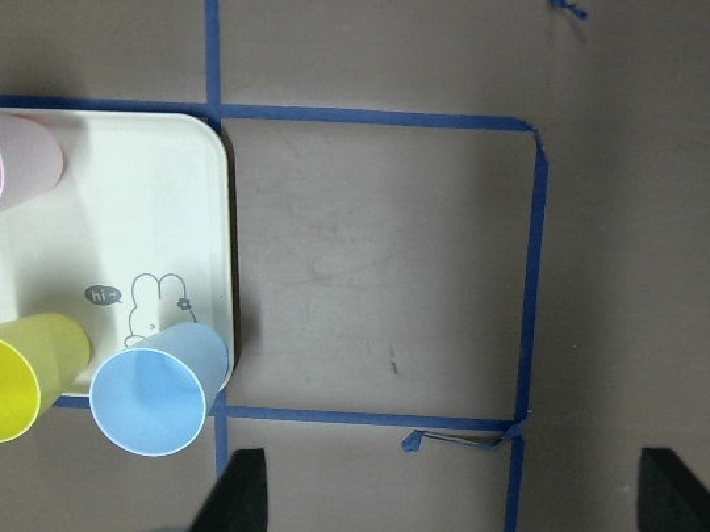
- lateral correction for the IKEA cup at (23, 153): left
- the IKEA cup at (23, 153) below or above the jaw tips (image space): above
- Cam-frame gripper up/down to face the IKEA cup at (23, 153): up
